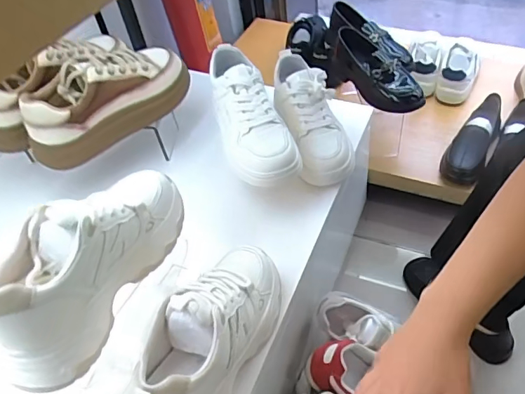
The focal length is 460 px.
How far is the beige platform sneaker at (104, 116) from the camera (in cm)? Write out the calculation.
Edge pixels: (29, 149), (182, 61)
Actual size across the line of sight ≈ 25.7 cm
Size in pixels = sqrt((182 - 29)^2 + (149 - 61)^2) = 177 px
Distance from the camera = focal length * actual size / size in pixels = 460 * 25.7 / 177 = 66.8 cm
